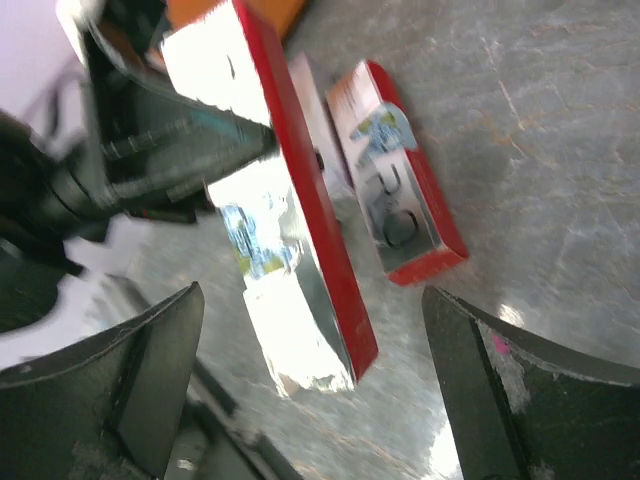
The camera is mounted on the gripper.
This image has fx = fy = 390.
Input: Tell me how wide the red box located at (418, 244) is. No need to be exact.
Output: about 0.06 metres
